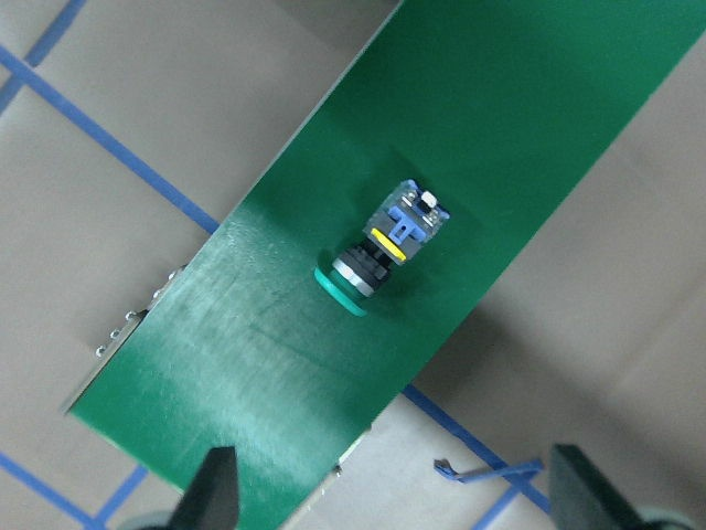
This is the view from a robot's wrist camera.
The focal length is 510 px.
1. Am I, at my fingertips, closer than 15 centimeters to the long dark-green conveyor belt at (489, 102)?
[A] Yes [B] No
B
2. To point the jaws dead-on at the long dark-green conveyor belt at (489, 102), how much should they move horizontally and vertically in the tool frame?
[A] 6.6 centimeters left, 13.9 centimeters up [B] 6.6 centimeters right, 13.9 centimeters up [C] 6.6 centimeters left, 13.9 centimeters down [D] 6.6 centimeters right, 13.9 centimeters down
B
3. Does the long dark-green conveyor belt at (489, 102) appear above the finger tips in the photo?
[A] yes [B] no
A
